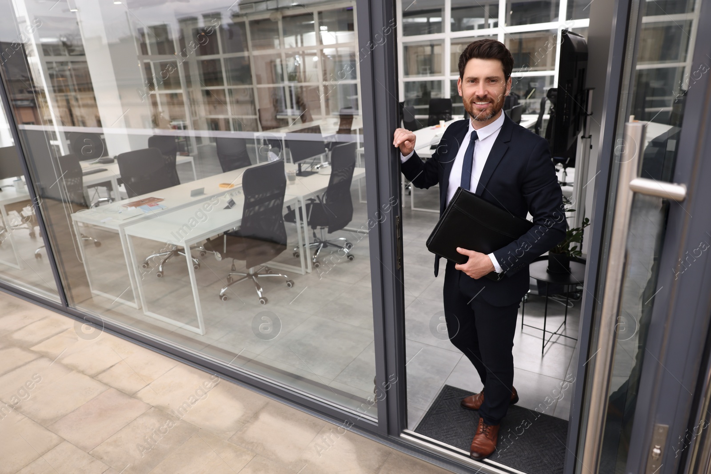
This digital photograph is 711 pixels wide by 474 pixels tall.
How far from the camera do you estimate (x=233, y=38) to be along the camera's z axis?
2.14m

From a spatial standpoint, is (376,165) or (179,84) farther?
(179,84)

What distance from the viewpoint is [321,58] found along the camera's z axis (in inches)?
76.2

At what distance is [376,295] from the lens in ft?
6.96

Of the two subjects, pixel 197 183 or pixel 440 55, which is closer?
pixel 197 183

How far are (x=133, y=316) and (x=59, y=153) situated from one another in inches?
46.5

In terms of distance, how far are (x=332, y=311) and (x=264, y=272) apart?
414mm

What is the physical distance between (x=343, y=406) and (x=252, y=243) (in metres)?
0.96

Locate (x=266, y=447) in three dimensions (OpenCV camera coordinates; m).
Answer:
(-0.42, 0.99, 2.28)

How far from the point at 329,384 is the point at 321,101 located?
56.1 inches

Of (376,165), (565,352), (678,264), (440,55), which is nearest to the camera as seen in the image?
(678,264)

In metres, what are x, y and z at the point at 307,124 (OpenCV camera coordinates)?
(-0.21, -0.49, 2.11)

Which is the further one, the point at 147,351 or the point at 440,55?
the point at 440,55

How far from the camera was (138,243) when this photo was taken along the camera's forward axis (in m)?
2.99

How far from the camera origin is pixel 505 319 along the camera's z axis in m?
1.94

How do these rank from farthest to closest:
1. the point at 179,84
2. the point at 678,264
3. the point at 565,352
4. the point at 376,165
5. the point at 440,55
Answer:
the point at 440,55, the point at 565,352, the point at 179,84, the point at 376,165, the point at 678,264

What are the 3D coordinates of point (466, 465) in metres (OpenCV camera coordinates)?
(0.48, 0.99, 2.10)

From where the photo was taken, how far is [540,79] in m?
7.57

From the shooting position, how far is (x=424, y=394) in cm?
256

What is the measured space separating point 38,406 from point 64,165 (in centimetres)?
152

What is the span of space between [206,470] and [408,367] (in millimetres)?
1198

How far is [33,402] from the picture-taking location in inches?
106

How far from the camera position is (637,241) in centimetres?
115
